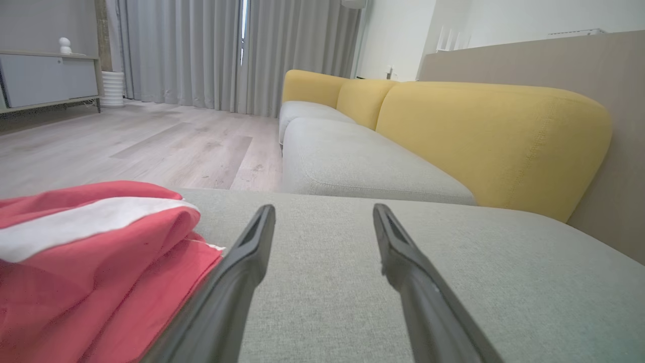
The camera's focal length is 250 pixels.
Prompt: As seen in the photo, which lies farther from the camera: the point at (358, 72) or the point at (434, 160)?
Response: The point at (358, 72).

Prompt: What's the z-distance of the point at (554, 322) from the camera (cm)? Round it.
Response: 25 centimeters.

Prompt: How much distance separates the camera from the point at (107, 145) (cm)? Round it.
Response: 153 centimeters.

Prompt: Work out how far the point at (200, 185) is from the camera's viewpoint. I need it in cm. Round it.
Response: 123 centimeters.

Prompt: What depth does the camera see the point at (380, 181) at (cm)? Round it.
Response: 69 centimeters.

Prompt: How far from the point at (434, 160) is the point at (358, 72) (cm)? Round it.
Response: 251 centimeters.

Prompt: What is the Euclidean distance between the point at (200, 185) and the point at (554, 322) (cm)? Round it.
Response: 131 centimeters.

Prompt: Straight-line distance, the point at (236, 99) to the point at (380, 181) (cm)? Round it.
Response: 325 centimeters.

